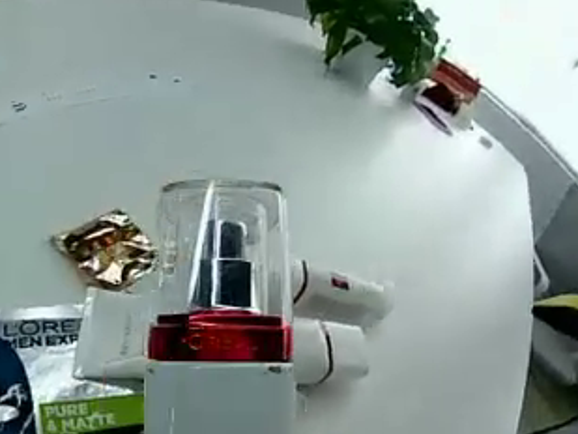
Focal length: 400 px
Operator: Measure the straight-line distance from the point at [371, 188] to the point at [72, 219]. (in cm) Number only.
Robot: 38.2
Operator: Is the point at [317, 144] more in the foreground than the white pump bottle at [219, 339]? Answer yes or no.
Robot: no
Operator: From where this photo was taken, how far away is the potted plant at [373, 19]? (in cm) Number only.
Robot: 84.1
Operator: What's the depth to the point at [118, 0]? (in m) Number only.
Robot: 0.806
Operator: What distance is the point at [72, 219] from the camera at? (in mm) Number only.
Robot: 266
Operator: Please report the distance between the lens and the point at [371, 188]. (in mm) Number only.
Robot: 530
